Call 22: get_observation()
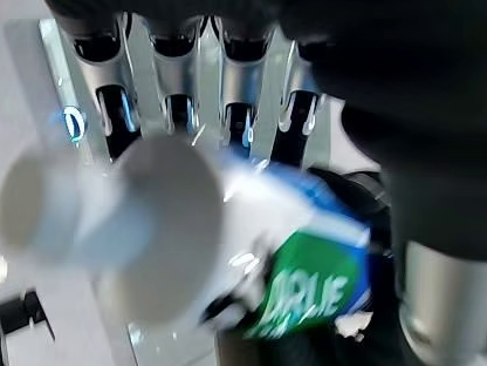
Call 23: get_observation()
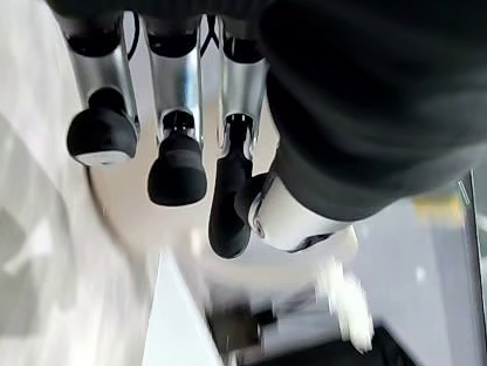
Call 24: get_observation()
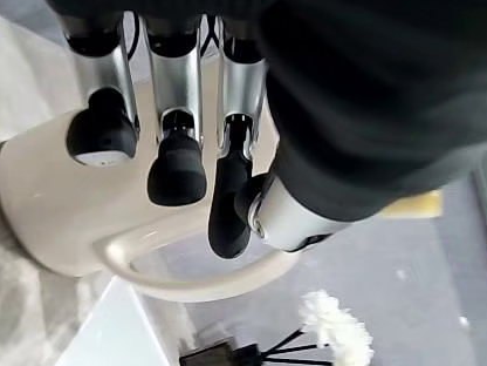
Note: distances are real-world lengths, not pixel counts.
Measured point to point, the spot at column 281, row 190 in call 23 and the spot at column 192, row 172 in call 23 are 52 mm apart.
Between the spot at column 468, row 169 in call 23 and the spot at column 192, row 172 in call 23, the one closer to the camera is the spot at column 468, row 169 in call 23.
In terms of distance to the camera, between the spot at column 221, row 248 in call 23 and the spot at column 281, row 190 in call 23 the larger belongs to the spot at column 221, row 248 in call 23.
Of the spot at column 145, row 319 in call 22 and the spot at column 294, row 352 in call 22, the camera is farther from the spot at column 294, row 352 in call 22.
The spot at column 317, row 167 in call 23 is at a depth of 69 mm.
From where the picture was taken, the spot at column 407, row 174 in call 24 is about 66 mm away.
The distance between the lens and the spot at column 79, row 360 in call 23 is 118 mm.
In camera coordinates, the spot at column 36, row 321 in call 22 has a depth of 518 mm.
